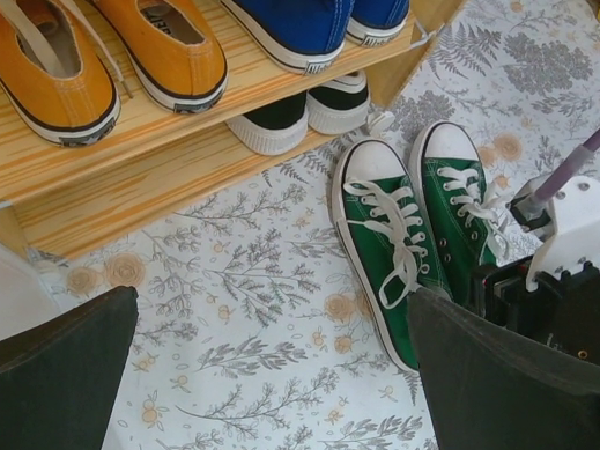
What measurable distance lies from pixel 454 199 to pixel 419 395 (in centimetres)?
21.1

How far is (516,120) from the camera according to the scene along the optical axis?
24.30 inches

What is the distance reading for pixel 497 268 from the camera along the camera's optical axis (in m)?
0.325

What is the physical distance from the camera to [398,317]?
0.448 metres

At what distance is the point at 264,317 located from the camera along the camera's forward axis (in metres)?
0.456

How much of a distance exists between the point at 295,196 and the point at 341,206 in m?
0.056

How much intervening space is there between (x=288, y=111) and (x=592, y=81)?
0.495 metres

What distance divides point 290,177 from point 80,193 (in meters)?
0.222

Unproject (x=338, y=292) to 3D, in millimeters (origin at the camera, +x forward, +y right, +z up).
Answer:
(482, 40, -72)

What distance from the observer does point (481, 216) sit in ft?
1.552

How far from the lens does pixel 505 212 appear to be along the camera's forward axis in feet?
1.848

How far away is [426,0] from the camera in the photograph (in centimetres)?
40.2

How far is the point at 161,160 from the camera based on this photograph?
471 mm

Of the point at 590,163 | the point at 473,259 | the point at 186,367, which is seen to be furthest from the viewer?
the point at 590,163

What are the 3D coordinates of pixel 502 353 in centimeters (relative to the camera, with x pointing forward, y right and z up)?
(8.8, 3.9, -2.5)

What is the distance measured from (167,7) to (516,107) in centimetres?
49.6

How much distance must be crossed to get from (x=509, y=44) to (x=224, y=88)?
20.01 inches

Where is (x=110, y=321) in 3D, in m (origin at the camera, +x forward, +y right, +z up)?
(0.129, -0.056, -0.028)

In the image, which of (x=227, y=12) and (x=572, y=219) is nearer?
(x=572, y=219)

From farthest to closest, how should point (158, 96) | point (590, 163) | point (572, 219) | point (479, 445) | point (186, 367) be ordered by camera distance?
point (590, 163) > point (186, 367) > point (158, 96) > point (572, 219) > point (479, 445)

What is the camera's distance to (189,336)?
17.07 inches

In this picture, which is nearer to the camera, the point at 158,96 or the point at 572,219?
the point at 572,219

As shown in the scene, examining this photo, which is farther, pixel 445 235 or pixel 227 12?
pixel 445 235
